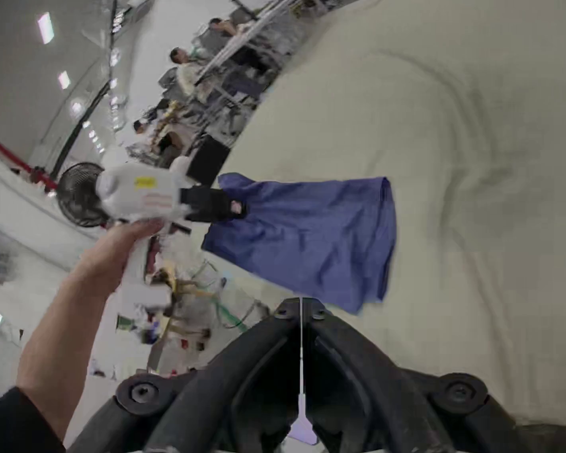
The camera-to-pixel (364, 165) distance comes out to 379 mm.
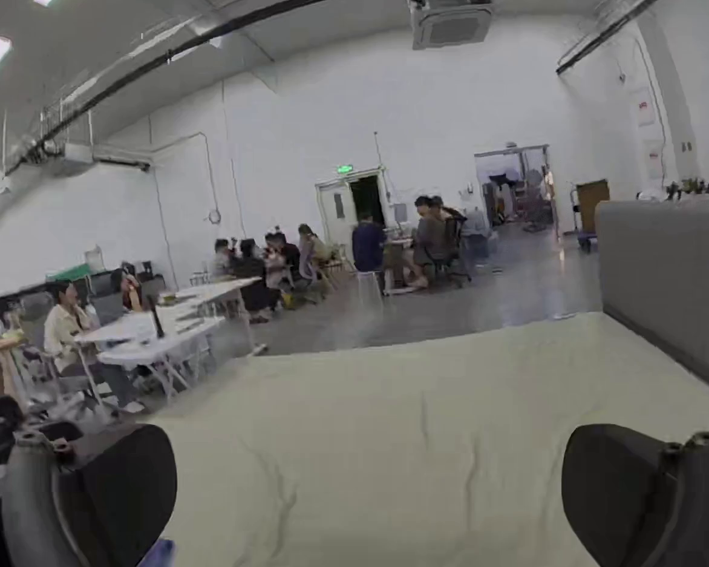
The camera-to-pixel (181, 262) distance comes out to 8444 mm.
